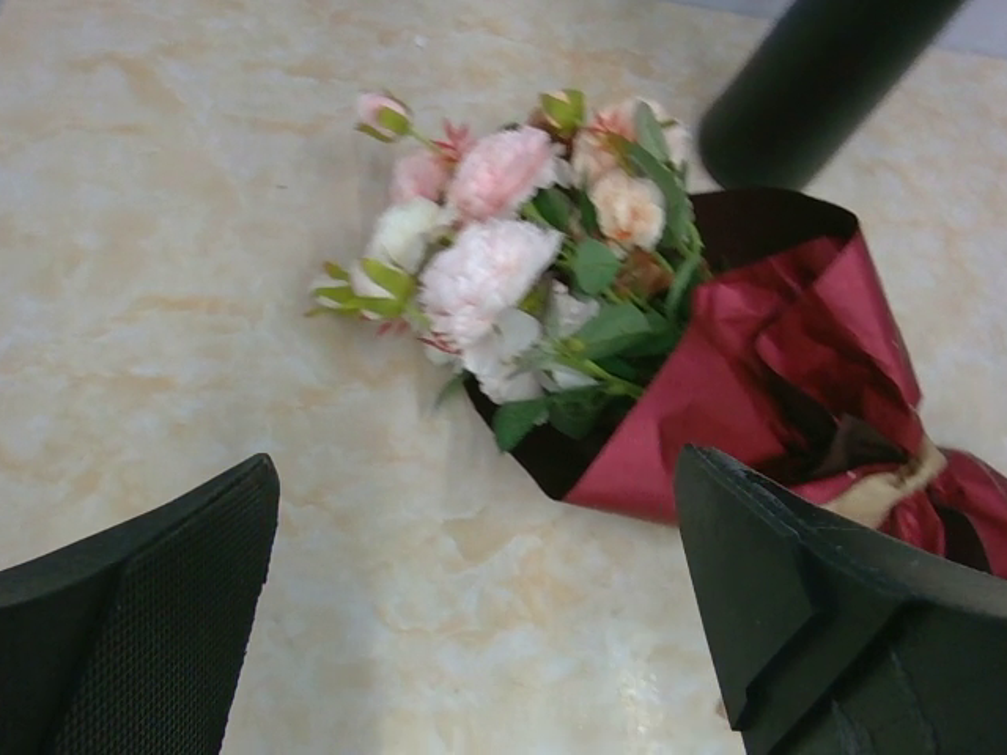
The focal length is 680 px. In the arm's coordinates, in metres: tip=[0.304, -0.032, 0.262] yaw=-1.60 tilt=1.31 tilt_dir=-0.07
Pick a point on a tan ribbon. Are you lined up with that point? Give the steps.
Tan ribbon: at (902, 486)
Going straight down, the gripper lands at: (401, 599)
Offset right in the image ≈ 0.256 m
Offset up in the image ≈ 0.054 m
Image right, in the arm's axes = (cos(yaw), sin(yaw)) = (cos(-1.60), sin(-1.60)) = (-0.029, -1.000)
Image up, in the arm's axes = (-sin(yaw), cos(yaw)) = (1.000, -0.029)
Move = offset right × image right + offset up × image up = 0.256 × (-0.029, -1.000) + 0.054 × (1.000, -0.029) = (0.047, -0.258) m
Target = tip + move = (0.304, -0.032) + (0.047, -0.258) = (0.351, -0.290) m
Distance to move = √(0.047² + (-0.258)²) = 0.262 m
Lined up (within 0.02 m)? 0.262 ≥ 0.02, so no
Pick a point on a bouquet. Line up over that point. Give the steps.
Bouquet: at (638, 337)
Going straight down, the gripper lands at: (401, 599)
Offset right in the image ≈ 0.109 m
Offset up in the image ≈ 0.125 m
Image right, in the arm's axes = (cos(yaw), sin(yaw)) = (cos(-1.60), sin(-1.60)) = (-0.029, -1.000)
Image up, in the arm's axes = (-sin(yaw), cos(yaw)) = (1.000, -0.029)
Move = offset right × image right + offset up × image up = 0.109 × (-0.029, -1.000) + 0.125 × (1.000, -0.029) = (0.122, -0.113) m
Target = tip + move = (0.304, -0.032) + (0.122, -0.113) = (0.426, -0.145) m
Distance to move = √(0.122² + (-0.113)²) = 0.166 m
Lined up to begin with (within 0.02 m)? 0.166 ≥ 0.02, so no
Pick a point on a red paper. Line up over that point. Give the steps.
Red paper: at (790, 342)
Going straight down, the gripper lands at: (401, 599)
Offset right in the image ≈ 0.195 m
Offset up in the image ≈ 0.129 m
Image right, in the arm's axes = (cos(yaw), sin(yaw)) = (cos(-1.60), sin(-1.60)) = (-0.029, -1.000)
Image up, in the arm's axes = (-sin(yaw), cos(yaw)) = (1.000, -0.029)
Move = offset right × image right + offset up × image up = 0.195 × (-0.029, -1.000) + 0.129 × (1.000, -0.029) = (0.123, -0.199) m
Target = tip + move = (0.304, -0.032) + (0.123, -0.199) = (0.427, -0.231) m
Distance to move = √(0.123² + (-0.199)²) = 0.234 m
Lined up to begin with (within 0.02 m)? 0.234 ≥ 0.02, so no
